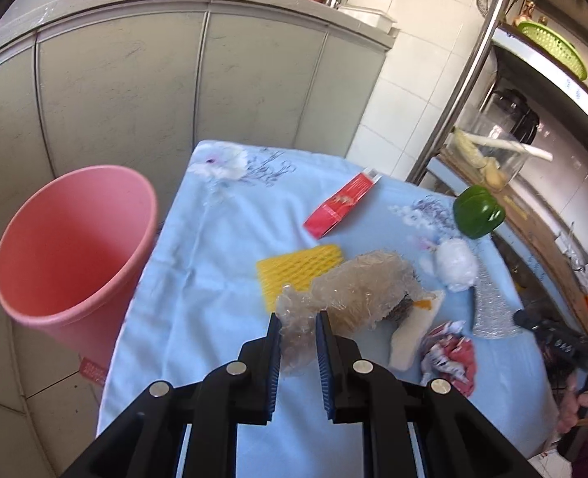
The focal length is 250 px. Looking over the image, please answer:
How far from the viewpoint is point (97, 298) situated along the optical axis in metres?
0.15

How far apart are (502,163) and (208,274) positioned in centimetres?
71.9

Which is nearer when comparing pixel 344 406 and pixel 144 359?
pixel 344 406

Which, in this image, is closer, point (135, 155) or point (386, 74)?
point (135, 155)

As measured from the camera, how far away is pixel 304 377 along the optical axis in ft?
0.54

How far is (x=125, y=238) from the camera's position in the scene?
0.32 meters

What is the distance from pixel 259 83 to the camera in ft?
2.03

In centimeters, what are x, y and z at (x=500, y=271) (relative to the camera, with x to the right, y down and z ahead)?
(34.2, 4.8, 31.6)

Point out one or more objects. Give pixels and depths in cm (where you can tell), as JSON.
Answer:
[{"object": "crumpled red-and-white wrapper", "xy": [450, 356], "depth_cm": 16.1}, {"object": "yellow mesh sponge", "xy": [298, 269]}, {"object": "white plastic ball", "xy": [457, 265], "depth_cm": 24.3}, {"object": "pink trash bin", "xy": [71, 261]}, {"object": "crumpled clear plastic wrap", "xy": [356, 290]}]

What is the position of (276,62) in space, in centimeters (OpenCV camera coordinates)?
(-5.1, -50.2, 59.2)

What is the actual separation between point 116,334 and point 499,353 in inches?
17.03

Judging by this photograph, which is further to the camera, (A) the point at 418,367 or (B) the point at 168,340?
(A) the point at 418,367

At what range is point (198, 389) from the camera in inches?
2.56

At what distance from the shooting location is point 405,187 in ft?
1.25

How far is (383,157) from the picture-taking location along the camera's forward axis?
104.2cm

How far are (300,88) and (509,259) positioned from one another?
876mm

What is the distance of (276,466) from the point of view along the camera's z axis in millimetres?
114

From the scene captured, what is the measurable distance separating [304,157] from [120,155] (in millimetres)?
465
